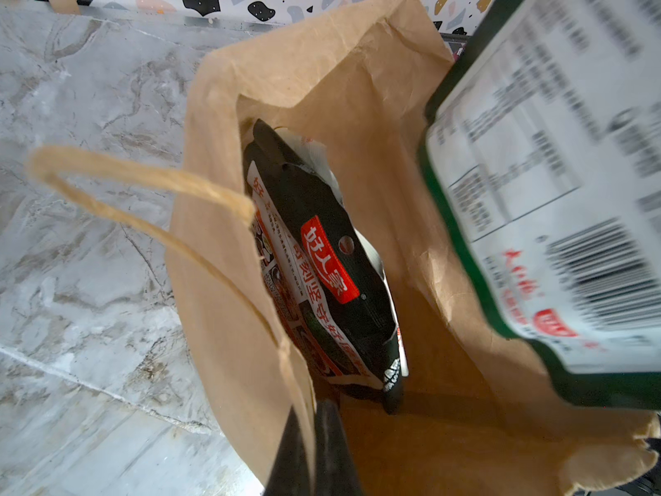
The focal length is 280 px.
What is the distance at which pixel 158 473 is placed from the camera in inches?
10.46

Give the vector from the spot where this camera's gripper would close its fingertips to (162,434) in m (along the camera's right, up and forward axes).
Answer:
(-0.172, -0.129, 0.182)

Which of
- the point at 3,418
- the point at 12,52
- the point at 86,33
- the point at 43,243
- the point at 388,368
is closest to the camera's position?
the point at 388,368

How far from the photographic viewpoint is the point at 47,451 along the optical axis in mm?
239

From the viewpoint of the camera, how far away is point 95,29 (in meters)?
0.370

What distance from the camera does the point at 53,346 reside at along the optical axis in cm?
26.2

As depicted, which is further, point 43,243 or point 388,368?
point 43,243

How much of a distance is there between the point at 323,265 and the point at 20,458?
0.340 metres

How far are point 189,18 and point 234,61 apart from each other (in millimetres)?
490

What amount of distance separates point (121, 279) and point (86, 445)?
154 mm

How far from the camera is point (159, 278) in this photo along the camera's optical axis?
0.315 metres

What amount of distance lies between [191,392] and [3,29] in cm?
46.9

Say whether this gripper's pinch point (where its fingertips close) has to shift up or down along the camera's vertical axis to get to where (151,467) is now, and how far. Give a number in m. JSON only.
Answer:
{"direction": "down", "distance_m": 0.155}

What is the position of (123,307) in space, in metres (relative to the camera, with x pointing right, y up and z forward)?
(-0.230, -0.062, 0.293)

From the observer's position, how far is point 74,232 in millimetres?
295

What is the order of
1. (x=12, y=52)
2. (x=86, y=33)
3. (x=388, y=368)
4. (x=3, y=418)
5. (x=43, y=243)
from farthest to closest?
(x=86, y=33)
(x=12, y=52)
(x=43, y=243)
(x=3, y=418)
(x=388, y=368)

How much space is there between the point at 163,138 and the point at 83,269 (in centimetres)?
18.1

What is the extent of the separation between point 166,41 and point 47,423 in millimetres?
469

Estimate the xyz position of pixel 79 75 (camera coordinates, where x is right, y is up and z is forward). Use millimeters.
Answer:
(-321, 206, 345)

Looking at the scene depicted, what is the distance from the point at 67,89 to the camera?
1.098 feet

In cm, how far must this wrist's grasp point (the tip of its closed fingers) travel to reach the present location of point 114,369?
29.5

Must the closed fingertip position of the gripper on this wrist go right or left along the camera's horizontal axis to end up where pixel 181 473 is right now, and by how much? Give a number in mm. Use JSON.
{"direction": "left", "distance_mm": 151}

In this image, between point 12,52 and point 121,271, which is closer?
point 121,271

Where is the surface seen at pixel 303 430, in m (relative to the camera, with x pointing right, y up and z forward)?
(-0.008, -0.047, 0.075)

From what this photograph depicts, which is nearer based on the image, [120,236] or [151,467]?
[151,467]

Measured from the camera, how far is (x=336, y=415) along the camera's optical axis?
0.082 metres

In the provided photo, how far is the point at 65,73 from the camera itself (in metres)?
0.339
